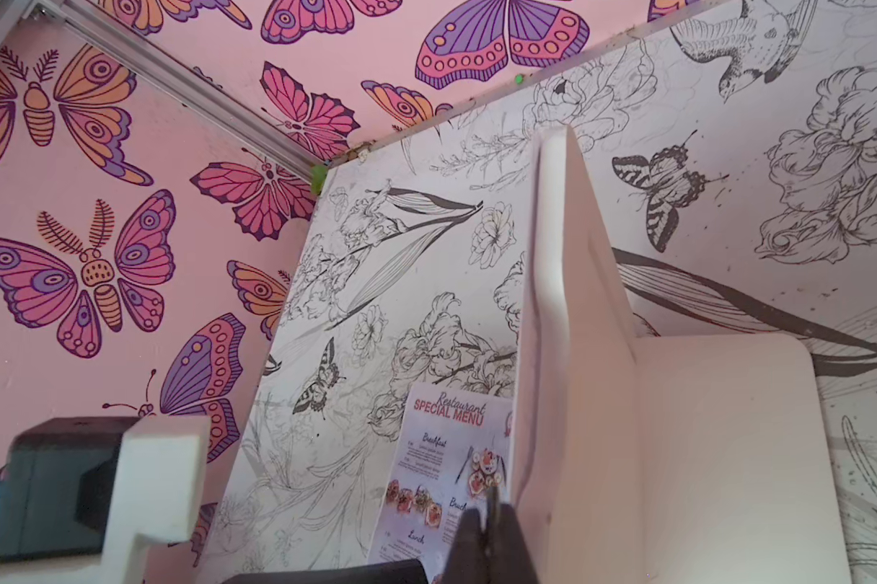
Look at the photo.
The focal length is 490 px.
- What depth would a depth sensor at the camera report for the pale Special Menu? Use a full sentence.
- The z-distance from the camera to the pale Special Menu is 15.9 in.
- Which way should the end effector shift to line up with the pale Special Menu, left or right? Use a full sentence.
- Aligning the TCP with the pale Special Menu requires a shift to the left.
